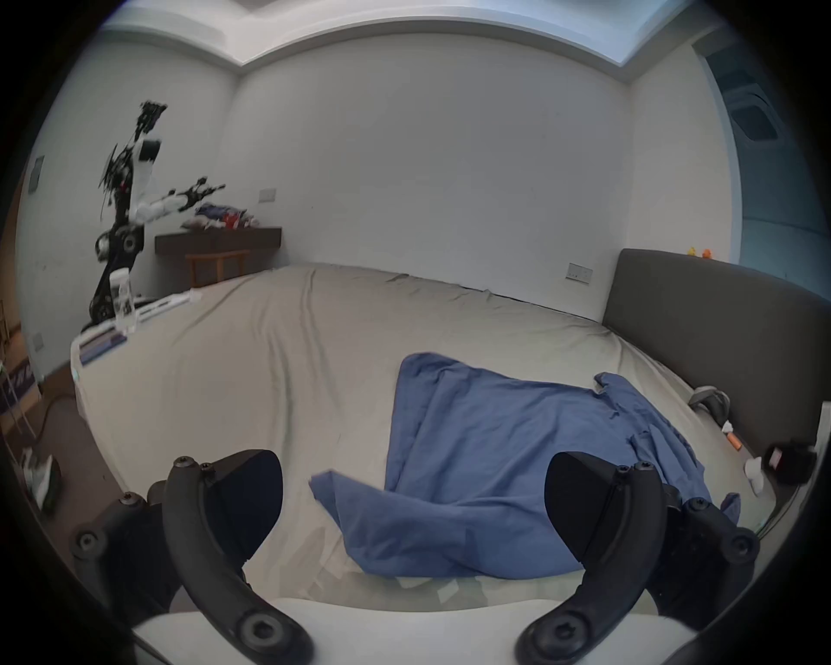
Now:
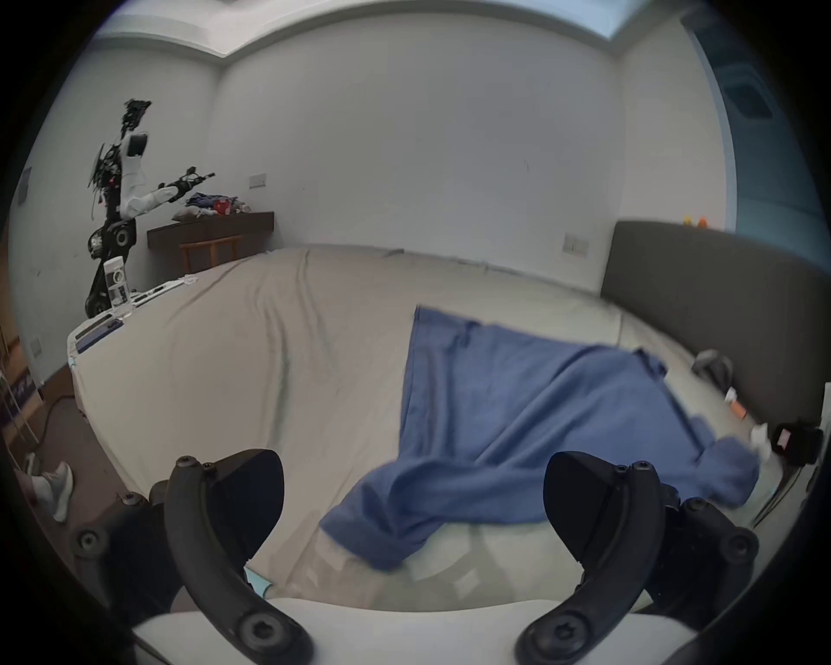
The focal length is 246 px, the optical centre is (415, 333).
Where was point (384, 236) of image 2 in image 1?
[389, 259]
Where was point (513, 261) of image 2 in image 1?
[516, 289]
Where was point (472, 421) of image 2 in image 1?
[462, 470]
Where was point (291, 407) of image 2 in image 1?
[294, 449]
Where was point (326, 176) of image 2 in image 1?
[335, 196]
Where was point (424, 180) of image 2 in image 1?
[431, 205]
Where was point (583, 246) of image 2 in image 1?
[586, 275]
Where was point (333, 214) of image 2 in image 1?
[340, 234]
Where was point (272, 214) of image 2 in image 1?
[279, 231]
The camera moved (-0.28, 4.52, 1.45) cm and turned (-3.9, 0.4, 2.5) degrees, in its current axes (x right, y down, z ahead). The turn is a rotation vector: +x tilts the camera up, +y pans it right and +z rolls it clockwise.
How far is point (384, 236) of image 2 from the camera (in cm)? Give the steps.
Match in image 1: (389, 259)
Lens distortion: small
With the camera's turn undone = (389, 259) rotated by (3.9, -0.4, -2.5) degrees = (383, 242)
Parallax in y = 242 − 236 = 6 px, too small to triangulate
Depth by eye ≈ 139.0 cm
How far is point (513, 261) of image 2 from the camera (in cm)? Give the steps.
Match in image 1: (516, 289)
Lens distortion: small
With the camera's turn undone = (516, 289) rotated by (3.9, -0.4, -2.5) degrees = (513, 267)
Parallax in y = 267 − 261 = 6 px, too small to triangulate
Depth by eye ≈ 133.5 cm
